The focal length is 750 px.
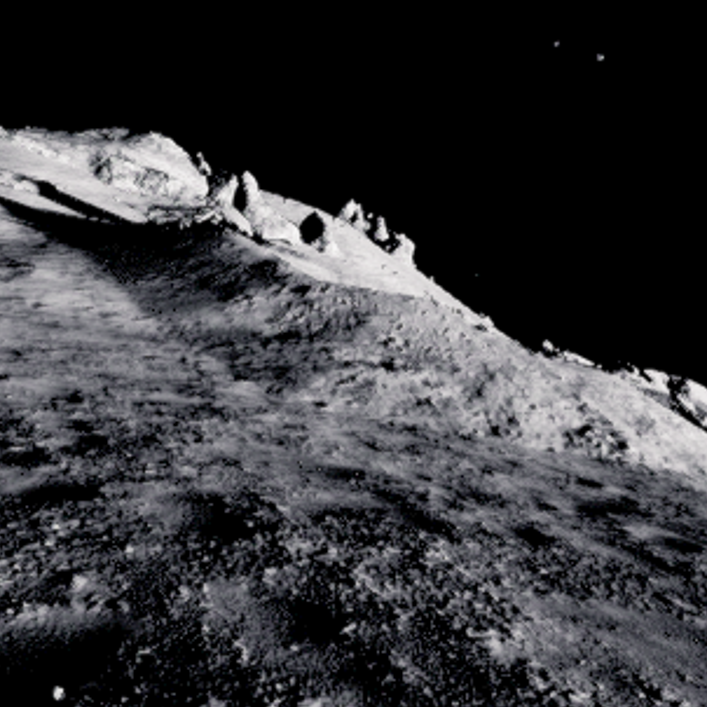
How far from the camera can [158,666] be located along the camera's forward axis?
2.63 meters

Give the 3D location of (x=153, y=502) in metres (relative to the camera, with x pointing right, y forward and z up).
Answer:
(-1.32, 4.76, -0.96)

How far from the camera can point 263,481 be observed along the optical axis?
20.7ft

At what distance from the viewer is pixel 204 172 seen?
5715cm

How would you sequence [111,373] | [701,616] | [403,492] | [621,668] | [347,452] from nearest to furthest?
[621,668] → [701,616] → [403,492] → [347,452] → [111,373]

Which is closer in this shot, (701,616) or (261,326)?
(701,616)

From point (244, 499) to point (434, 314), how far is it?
1971cm

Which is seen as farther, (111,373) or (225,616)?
(111,373)

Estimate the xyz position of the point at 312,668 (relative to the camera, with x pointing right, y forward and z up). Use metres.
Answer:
(-0.18, 2.91, -1.18)

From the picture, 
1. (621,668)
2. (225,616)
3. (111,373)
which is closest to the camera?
(225,616)

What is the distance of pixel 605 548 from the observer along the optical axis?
23.3 feet

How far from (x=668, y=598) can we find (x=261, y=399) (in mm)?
7519

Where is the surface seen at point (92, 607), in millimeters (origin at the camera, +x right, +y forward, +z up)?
(-1082, 2975, -1038)

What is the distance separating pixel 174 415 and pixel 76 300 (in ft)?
32.6

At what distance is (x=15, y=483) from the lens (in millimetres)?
4523

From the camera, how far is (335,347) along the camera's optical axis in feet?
60.7

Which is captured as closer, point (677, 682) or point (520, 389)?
point (677, 682)

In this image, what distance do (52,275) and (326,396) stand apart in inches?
424

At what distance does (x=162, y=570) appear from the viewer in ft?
11.7

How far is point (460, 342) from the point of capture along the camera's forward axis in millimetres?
22703

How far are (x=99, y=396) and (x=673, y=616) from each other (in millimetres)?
6076

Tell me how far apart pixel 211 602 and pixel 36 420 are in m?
3.92

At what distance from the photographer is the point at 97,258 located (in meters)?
24.4
